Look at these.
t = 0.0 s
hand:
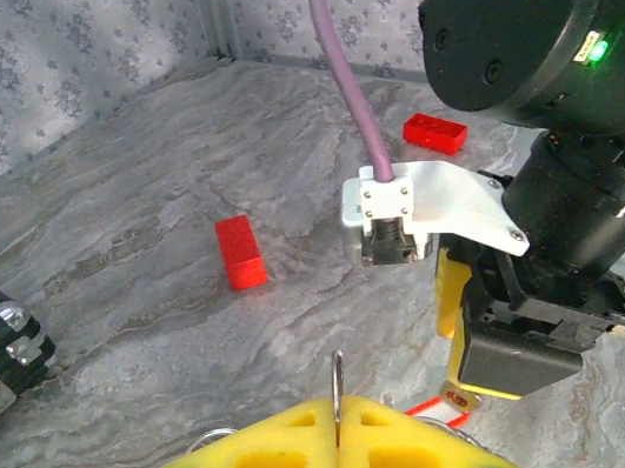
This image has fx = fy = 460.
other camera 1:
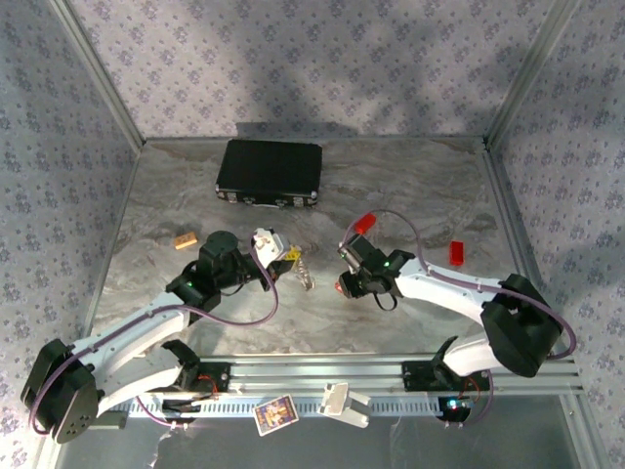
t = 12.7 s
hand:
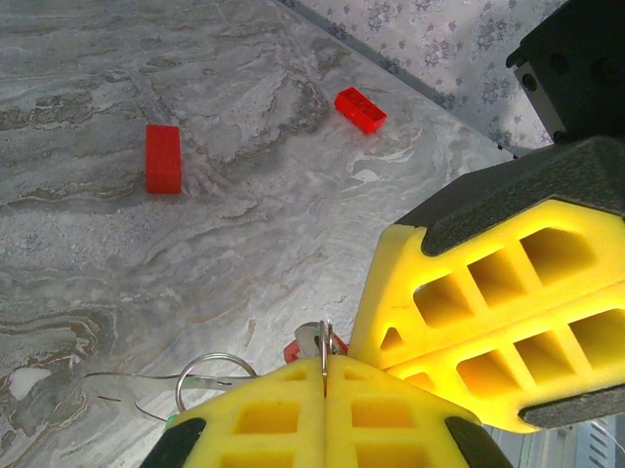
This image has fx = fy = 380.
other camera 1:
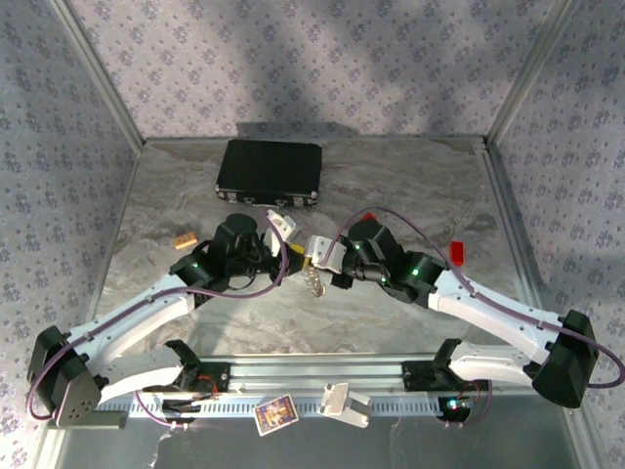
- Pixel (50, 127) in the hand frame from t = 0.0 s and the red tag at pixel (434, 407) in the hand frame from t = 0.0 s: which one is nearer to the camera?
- The red tag at pixel (434, 407) in the hand frame from t = 0.0 s
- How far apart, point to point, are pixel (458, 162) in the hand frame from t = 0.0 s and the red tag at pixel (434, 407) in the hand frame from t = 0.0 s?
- 289 mm
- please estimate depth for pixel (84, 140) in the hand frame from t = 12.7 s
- 359 mm
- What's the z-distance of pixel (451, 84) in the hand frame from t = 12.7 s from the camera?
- 647 mm
